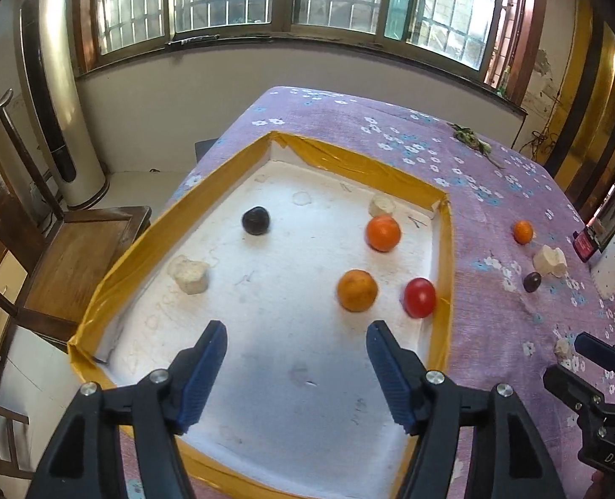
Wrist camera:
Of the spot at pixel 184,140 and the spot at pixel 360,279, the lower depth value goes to the spot at pixel 360,279.
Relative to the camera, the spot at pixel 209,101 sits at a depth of 116.3cm.
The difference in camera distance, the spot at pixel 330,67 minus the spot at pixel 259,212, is 77.8cm.
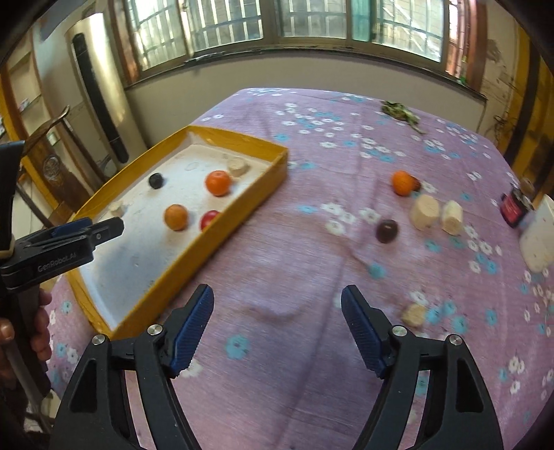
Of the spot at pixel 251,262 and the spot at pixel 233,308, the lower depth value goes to the spot at pixel 233,308.
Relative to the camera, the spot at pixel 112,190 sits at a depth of 27.5cm.
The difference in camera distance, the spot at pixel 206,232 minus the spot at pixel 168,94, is -108.9cm.
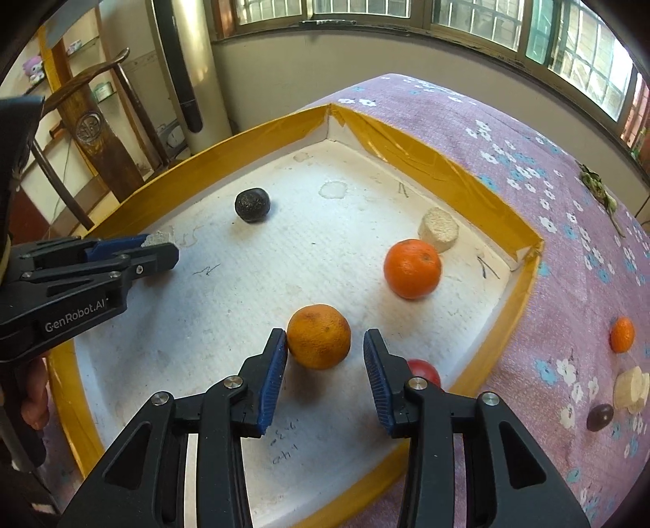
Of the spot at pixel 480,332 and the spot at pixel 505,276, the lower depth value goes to the spot at pixel 480,332.
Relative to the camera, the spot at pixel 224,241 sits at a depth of 17.1cm.
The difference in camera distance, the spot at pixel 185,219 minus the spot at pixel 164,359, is 5.6cm.
